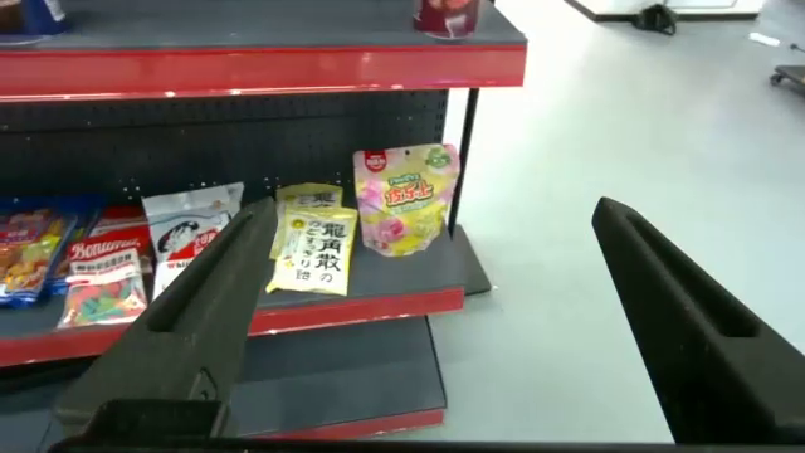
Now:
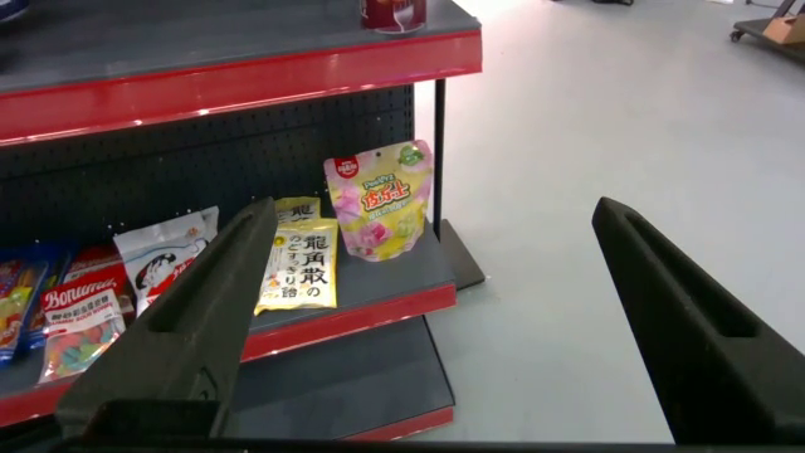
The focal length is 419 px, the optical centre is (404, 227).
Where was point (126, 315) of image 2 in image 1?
[145, 275]
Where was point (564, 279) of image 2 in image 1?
[570, 300]
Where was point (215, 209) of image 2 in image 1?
[240, 185]
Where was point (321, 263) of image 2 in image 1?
[337, 251]
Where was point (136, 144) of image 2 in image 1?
[169, 113]
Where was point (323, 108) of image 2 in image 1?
[358, 101]
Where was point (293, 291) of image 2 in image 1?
[307, 274]
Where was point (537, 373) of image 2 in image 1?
[531, 388]
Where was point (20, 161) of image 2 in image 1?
[66, 116]
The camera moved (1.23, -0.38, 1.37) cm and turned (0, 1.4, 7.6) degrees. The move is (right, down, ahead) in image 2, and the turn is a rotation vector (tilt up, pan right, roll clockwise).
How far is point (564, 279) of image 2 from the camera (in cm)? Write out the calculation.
Match in image 1: (570, 300)
Lens distortion: small
Without the rotation = (570, 300) rotated by (0, -1.4, -7.6) degrees = (566, 278)
Shift in x = 566 − 564 = 2 px, too small to triangulate
Estimated depth ≈ 143.9 cm
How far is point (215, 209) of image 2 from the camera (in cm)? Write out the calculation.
Match in image 1: (240, 185)
Lens distortion: small
Without the rotation = (240, 185) rotated by (0, -1.4, -7.6) degrees = (224, 208)
Shift in x = 224 − 215 = 9 px, too small to triangulate
Estimated depth ≈ 80.5 cm
